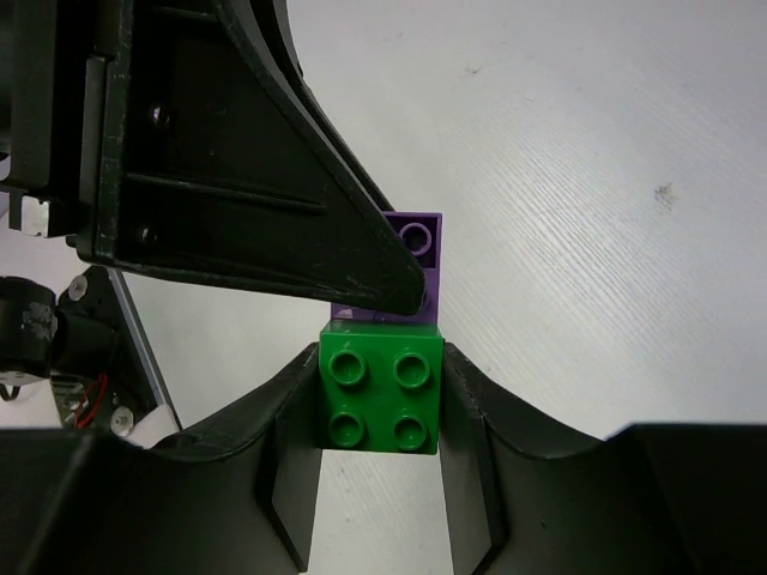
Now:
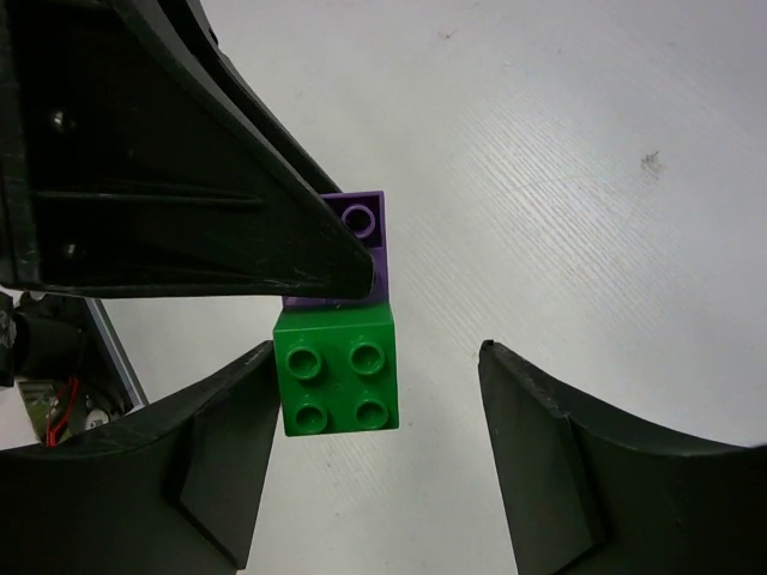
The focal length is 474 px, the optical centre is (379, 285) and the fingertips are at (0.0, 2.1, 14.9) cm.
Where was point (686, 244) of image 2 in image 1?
[696, 272]
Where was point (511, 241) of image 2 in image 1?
[527, 263]
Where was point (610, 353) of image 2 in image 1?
[621, 374]
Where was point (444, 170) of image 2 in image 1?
[466, 194]
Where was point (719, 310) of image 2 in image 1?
[727, 335]
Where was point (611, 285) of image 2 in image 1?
[623, 308]
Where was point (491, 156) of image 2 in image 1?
[512, 182]
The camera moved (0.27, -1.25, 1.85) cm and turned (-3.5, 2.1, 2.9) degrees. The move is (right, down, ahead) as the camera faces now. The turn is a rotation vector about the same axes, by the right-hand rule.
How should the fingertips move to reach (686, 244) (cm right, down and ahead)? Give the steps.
Same point in image 1: (696, 272)
Lens distortion: small
Without the rotation = (696, 272) rotated by (3.5, -2.1, -2.9) degrees = (671, 228)
Parallax in y = 228 - 244 = -16 px
Pixels from centre = 228 - 285 = -57 px
Depth = (focal length * move down - pixels from centre * move ahead) / parallax = (474 * (-1.25) - (-57) * 1.85) / (-16) = (-592.5 - (-105.45)) / (-16) = -487.05 / (-16) = 30.4 cm
Right of the camera ≈ 19.9 cm
Down from the camera ≈ -2.6 cm
Offset = (right, down, depth) - fingertips = (19.9, -2.6, 30.4) - (0.0, 2.1, 14.9) = (19.9, -4.7, 15.5) cm
Between the fingers? no
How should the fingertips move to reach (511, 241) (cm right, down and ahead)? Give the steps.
Same point in image 1: (527, 263)
Lens distortion: small
Without the rotation = (527, 263) rotated by (3.5, -2.1, -2.9) degrees = (507, 227)
Parallax in y = 227 - 241 = -14 px
Pixels from centre = 227 - 285 = -58 px
Depth = (focal length * move down - pixels from centre * move ahead) / parallax = (474 * (-1.25) - (-58) * 1.85) / (-14) = (-592.5 - (-107.3)) / (-14) = -485.2 / (-14) = 34.7 cm
Right of the camera = (x - centre x) * depth / focal length = (511 - 379) * 34.7 / 474 = 9.7 cm
Down from the camera = (y - centre y) * depth / focal length = (241 - 285) * 34.7 / 474 = -3.2 cm
Offset = (right, down, depth) - fingertips = (9.7, -3.2, 34.7) - (0.0, 2.1, 14.9) = (9.7, -5.3, 19.8) cm
Between the fingers? no
